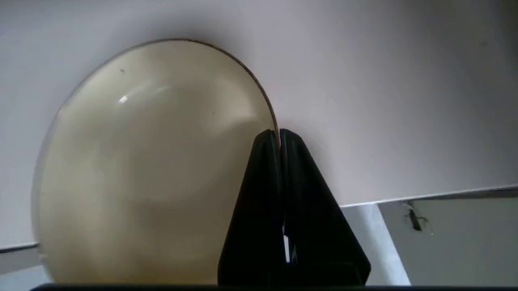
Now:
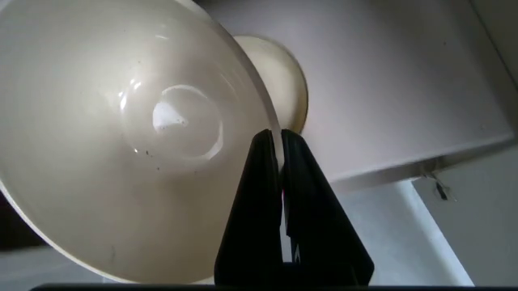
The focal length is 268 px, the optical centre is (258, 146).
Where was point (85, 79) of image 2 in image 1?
out of view
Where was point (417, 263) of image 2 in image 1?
hidden
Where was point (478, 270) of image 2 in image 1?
out of view
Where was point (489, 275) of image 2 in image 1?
out of view
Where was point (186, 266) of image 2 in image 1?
out of view
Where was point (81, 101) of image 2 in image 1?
out of view
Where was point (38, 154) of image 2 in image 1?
out of view
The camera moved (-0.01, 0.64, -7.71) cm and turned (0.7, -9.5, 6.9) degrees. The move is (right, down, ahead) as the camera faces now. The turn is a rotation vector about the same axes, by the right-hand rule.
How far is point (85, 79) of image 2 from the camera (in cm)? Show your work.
Match in image 1: out of view, so can't triangulate
Depth by eye ≈ 16.1 cm
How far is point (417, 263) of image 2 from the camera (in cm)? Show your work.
Match in image 1: hidden, so can't triangulate
Depth by eye ≈ 53.4 cm
